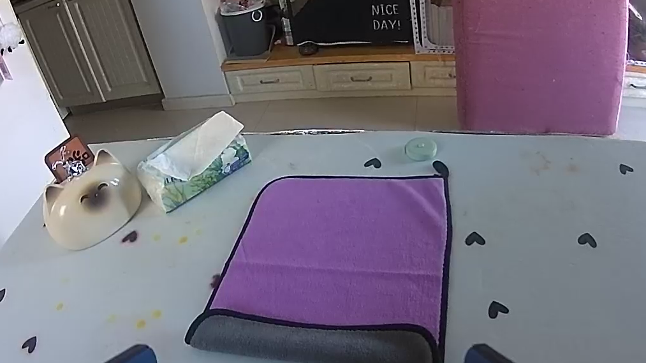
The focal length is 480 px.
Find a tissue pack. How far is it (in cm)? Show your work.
Position in the image: (206, 152)
Endpoints: (146, 191), (239, 132)
Span in the image = sqrt((239 - 146)^2 + (191 - 132)^2) = 110 px
Physical span ≈ 18.0 cm
Depth = focal length * physical span / span in the image = 480 * 18.0 / 110 = 78.5 cm
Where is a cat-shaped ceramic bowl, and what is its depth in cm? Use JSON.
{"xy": [89, 207], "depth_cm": 68.6}
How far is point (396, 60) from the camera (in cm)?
215.3
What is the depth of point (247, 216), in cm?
71.1
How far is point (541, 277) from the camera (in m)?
0.535
